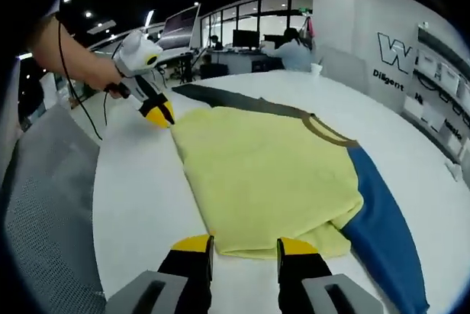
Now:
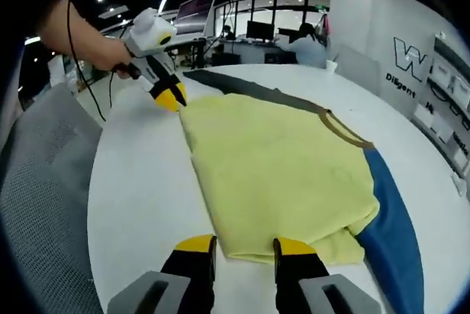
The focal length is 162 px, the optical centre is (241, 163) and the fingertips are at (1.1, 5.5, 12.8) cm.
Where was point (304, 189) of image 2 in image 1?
[288, 190]
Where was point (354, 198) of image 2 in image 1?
[338, 194]
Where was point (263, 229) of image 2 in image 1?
[250, 227]
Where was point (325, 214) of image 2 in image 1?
[307, 211]
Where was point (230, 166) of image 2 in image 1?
[218, 174]
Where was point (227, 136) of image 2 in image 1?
[215, 147]
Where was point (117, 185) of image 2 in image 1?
[117, 197]
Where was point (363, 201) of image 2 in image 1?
[347, 197]
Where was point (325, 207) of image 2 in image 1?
[308, 205]
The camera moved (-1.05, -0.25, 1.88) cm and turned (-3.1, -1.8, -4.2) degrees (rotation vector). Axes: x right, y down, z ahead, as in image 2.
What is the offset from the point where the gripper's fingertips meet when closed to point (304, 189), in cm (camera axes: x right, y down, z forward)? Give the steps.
In image 1: (288, 190)
Lens distortion: too large to triangulate
Estimated depth ≈ 16.6 cm
Right of the camera ≈ 6.9 cm
Down from the camera ≈ 2.8 cm
Offset = (right, down, depth) − fingertips = (6.9, 2.8, 16.6) − (1.1, 5.5, 12.8) = (5.8, -2.7, 3.8) cm
Between the fingers? no
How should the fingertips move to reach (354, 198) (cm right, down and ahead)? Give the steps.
In image 1: (338, 194)
Lens distortion: too large to triangulate
Estimated depth ≈ 15.3 cm
Right of the camera ≈ 13.2 cm
Down from the camera ≈ 4.0 cm
Offset = (right, down, depth) − fingertips = (13.2, 4.0, 15.3) − (1.1, 5.5, 12.8) = (12.1, -1.5, 2.5) cm
Between the fingers? no
